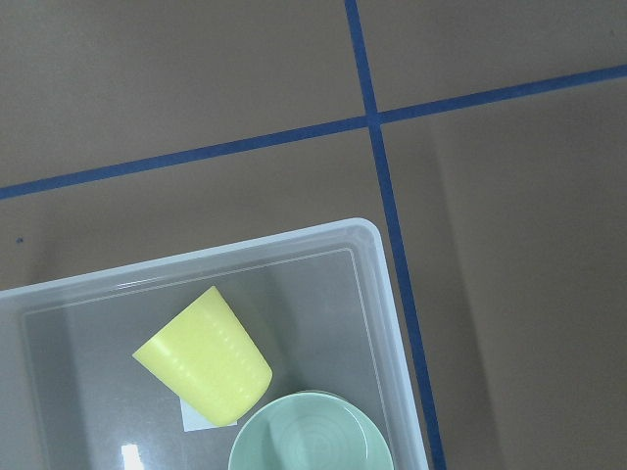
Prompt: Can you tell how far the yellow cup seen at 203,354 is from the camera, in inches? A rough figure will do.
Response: 13 in.

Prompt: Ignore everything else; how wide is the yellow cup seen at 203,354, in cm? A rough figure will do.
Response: 9 cm.

